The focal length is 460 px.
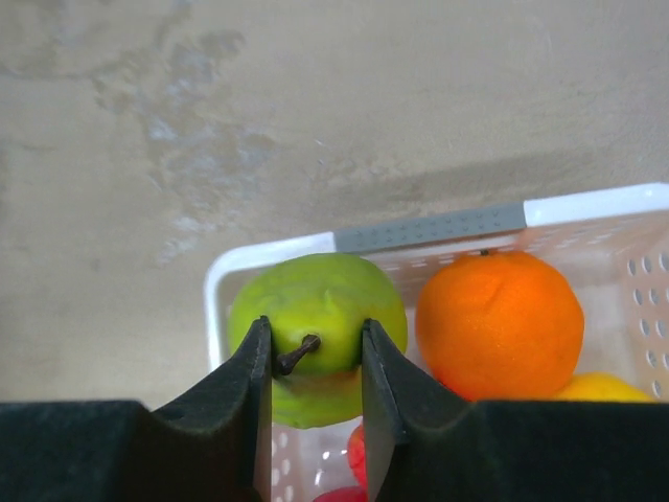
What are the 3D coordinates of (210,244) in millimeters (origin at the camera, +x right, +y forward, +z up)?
(-84, 307, 5)

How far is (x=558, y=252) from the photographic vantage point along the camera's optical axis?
24.4 cm

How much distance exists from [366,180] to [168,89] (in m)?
0.165

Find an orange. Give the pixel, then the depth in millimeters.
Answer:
[499, 324], 191 millimeters

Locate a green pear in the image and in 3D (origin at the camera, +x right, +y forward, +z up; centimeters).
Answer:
[319, 298], at (-0.5, 14.6, -1.5)

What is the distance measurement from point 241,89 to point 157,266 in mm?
137

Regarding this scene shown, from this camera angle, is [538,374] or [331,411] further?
[538,374]

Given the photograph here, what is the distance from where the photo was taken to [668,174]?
0.815ft

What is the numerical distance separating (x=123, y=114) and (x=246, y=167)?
11.1cm

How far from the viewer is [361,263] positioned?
176 mm

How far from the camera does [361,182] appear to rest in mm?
288

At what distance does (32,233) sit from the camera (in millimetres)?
343

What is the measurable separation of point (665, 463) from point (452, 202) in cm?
25.0

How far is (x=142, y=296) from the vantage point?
1.033 feet

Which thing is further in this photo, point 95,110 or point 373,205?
point 95,110

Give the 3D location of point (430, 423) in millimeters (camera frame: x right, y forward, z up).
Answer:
(15, 70, -26)

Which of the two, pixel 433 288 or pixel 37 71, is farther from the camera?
pixel 37 71

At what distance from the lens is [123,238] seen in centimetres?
32.4

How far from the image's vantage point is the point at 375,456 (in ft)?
0.290
